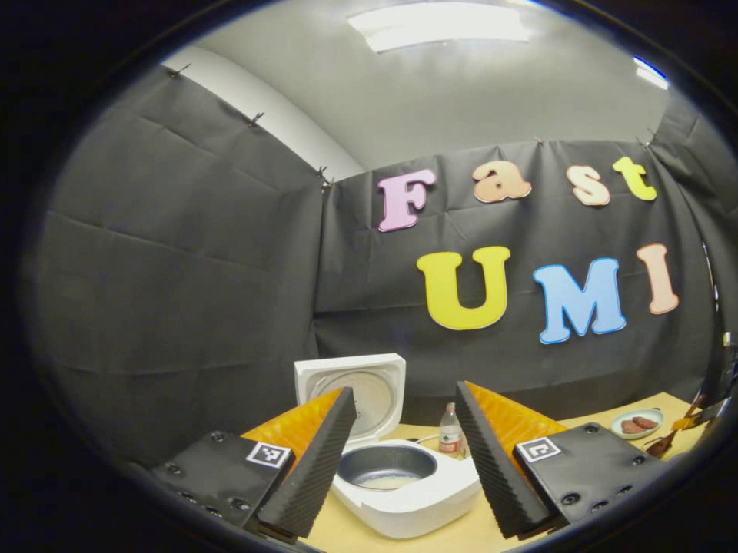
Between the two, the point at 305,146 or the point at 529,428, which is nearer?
the point at 529,428

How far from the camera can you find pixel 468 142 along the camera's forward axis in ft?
7.94

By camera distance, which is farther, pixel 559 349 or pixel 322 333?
pixel 322 333

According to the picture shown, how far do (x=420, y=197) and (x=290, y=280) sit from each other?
741mm

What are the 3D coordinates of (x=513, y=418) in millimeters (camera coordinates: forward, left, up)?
(83, -66, -78)

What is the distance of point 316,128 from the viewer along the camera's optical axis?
7.943 ft

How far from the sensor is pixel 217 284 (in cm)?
74.4

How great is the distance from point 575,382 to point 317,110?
332.5 centimetres

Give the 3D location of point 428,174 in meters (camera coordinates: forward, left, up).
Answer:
(1.091, -0.280, 0.574)

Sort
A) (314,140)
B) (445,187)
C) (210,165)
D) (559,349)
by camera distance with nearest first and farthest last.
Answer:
(559,349)
(210,165)
(445,187)
(314,140)

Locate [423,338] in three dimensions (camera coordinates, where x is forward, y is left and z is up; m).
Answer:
(0.887, -0.204, -0.268)

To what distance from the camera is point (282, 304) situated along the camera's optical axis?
1004mm

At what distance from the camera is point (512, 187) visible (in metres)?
0.87

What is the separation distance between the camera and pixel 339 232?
1241mm

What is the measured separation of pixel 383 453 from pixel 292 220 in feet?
3.69

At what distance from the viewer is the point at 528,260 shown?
77.3 centimetres

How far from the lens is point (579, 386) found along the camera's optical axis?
1.768 ft

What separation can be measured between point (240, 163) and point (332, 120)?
219.2cm

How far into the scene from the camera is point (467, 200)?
0.96m

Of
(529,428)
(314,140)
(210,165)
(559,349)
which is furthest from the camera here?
(314,140)

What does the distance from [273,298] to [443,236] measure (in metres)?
0.76

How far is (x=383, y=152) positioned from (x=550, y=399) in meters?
3.46

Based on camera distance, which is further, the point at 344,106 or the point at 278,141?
the point at 344,106
